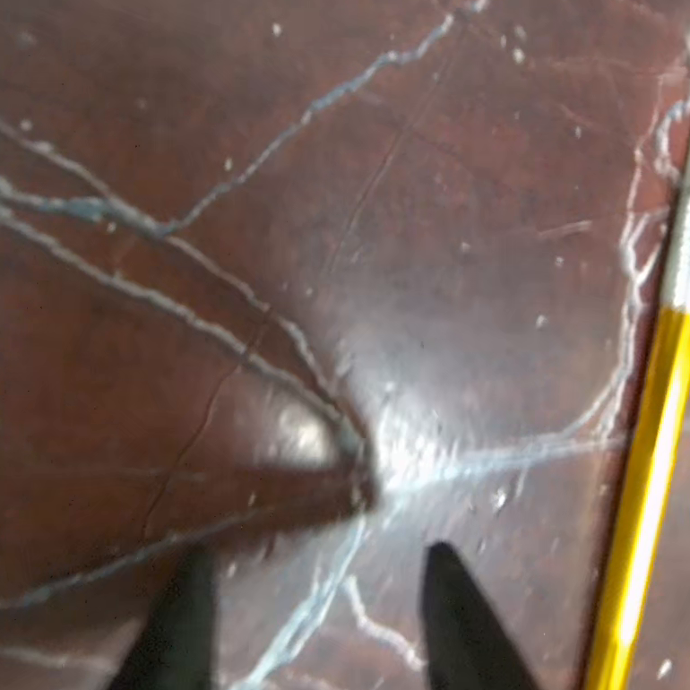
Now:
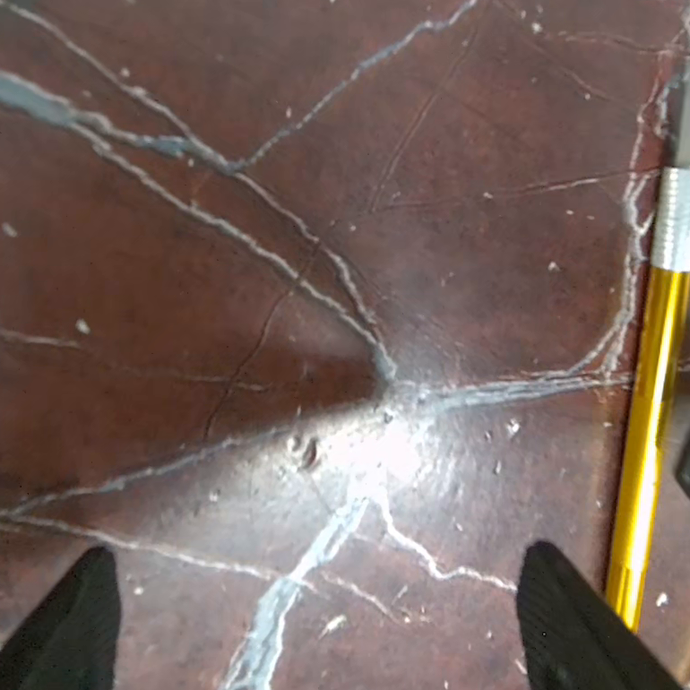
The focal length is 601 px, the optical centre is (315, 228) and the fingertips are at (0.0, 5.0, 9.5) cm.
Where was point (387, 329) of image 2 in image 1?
[352, 402]
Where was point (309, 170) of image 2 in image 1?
[255, 229]
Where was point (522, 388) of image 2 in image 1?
[508, 456]
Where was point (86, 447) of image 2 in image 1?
out of view
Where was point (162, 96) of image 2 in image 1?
[73, 151]
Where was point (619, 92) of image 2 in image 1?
[614, 124]
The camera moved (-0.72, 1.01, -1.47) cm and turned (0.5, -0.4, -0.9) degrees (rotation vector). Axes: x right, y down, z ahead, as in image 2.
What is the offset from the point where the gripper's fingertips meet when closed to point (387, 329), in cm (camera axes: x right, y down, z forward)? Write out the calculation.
Match in image 1: (352, 402)
Lens distortion: small
Without the rotation = (352, 402) rotated by (-0.5, 0.4, 0.9) degrees = (354, 408)
Parallax in y = 408 - 329 = 79 px
Pixels from centre = 408 - 228 = 180 px
Depth = (focal length * move down - pixels from centre * move ahead) / parallax = (601 * 1.01 - 180 * (-1.47)) / 79 = (607.01 - (-264.6)) / 79 = 871.61 / 79 = 11.0 cm
Right of the camera = (x - centre x) * depth / focal length = (387 - 315) * 11.0 / 601 = 1.3 cm
Down from the camera = (y - centre y) * depth / focal length = (329 - 228) * 11.0 / 601 = 1.8 cm
Offset = (right, down, depth) - fingertips = (1.3, 1.8, 11.0) - (0.0, 5.0, 9.5) = (1.3, -3.2, 1.5) cm
Between the fingers? no
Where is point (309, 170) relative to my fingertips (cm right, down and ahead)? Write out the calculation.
Match in image 1: (255, 229)
Lens distortion: small
Without the rotation = (255, 229) rotated by (-0.5, 0.4, 0.9) degrees = (259, 233)
Parallax in y = 233 - 170 = 63 px
Pixels from centre = 233 - 228 = 5 px
Depth = (focal length * move down - pixels from centre * move ahead) / parallax = (601 * 1.01 - 5 * (-1.47)) / 63 = (607.01 - (-7.35)) / 63 = 614.36 / 63 = 9.8 cm
Right of the camera = (x - centre x) * depth / focal length = (309 - 315) * 9.8 / 601 = -0.1 cm
Down from the camera = (y - centre y) * depth / focal length = (170 - 228) * 9.8 / 601 = -0.9 cm
Offset = (right, down, depth) - fingertips = (-0.1, -0.9, 9.8) - (0.0, 5.0, 9.5) = (-0.1, -5.9, 0.3) cm
Between the fingers? no
